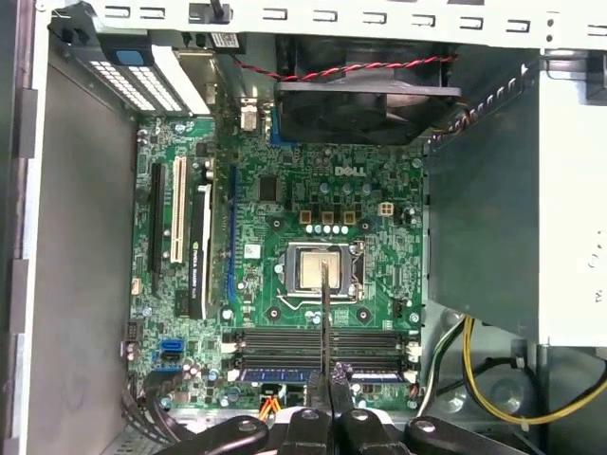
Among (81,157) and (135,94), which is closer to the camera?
(81,157)

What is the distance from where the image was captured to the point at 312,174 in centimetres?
32.1

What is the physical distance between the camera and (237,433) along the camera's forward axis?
101mm

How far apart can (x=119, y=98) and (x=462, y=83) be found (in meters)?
0.242

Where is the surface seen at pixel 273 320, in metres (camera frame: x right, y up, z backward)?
(-0.025, -0.075, -0.315)

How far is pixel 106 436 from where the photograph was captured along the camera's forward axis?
0.927ft

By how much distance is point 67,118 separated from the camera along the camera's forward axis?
22.7 centimetres

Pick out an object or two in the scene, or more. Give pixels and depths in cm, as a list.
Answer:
- motherboard (285, 199): 31.8 cm

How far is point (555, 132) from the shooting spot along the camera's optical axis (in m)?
0.182

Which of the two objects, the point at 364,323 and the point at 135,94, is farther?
the point at 364,323

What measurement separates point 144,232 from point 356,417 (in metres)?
0.256

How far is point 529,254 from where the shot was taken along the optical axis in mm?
187

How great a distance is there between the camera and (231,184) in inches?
11.71

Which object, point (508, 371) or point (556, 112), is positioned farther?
point (508, 371)

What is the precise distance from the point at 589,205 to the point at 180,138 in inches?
11.33

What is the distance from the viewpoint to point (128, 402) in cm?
27.6

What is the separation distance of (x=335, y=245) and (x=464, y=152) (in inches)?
4.77

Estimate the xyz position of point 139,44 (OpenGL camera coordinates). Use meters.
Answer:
(-0.083, 0.095, -0.187)
